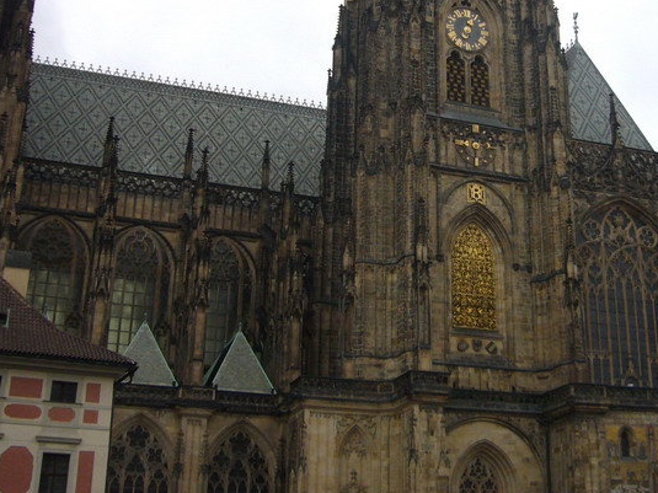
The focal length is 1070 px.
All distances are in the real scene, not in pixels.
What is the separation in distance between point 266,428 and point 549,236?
13.6 m

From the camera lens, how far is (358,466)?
128ft

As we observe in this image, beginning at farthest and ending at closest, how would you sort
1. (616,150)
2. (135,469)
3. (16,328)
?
1. (616,150)
2. (135,469)
3. (16,328)

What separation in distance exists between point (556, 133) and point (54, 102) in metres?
24.9

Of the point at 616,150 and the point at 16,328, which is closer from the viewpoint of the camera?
the point at 16,328

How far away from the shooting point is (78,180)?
47.5 meters

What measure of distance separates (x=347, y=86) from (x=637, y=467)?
20.4 m

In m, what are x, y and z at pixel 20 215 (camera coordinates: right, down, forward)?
(-12.73, -1.33, 45.69)

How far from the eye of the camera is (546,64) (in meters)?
45.7

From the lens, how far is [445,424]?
39.4 metres

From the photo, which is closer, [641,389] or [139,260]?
[641,389]

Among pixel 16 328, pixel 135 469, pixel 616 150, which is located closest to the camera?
pixel 16 328

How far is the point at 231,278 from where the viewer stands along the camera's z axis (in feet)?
159

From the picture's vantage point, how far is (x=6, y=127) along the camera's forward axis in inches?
1763

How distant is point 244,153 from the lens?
5514 centimetres

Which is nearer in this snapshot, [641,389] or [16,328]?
[16,328]

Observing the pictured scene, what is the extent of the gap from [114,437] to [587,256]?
65.7 feet

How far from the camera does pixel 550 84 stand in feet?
149

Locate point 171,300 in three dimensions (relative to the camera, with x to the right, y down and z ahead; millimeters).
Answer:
(-6457, 2199, 45273)

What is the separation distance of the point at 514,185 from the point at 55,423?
2174 cm

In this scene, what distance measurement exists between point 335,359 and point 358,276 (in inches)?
194

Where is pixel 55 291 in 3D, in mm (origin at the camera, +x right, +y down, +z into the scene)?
(-11302, 1841, 46008)

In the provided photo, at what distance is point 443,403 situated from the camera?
3841 cm
